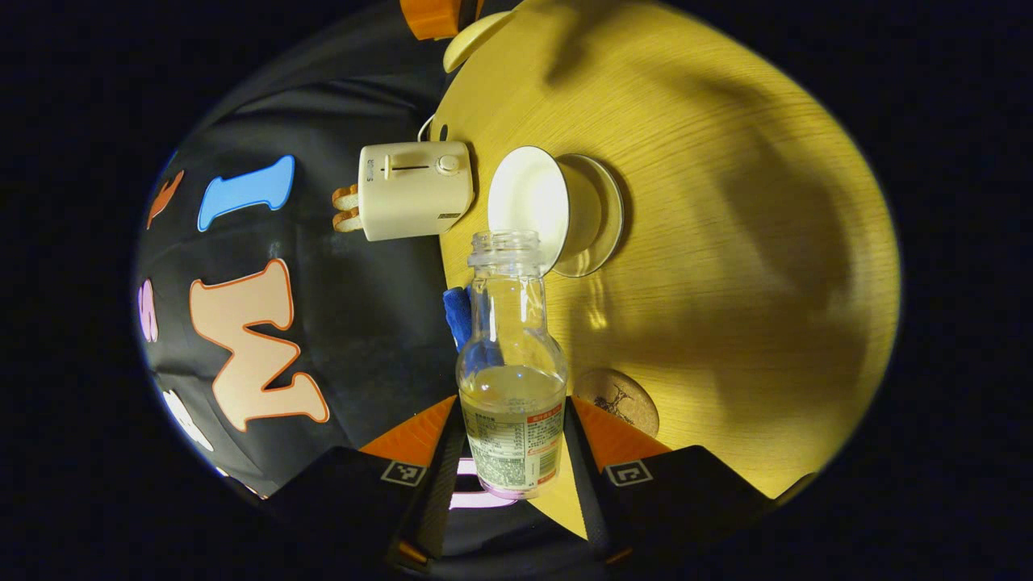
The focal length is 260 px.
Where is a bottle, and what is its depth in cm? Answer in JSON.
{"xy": [511, 368], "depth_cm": 10.8}
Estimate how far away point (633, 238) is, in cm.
13.7
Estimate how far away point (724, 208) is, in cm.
8.5
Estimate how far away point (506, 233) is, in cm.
10.6
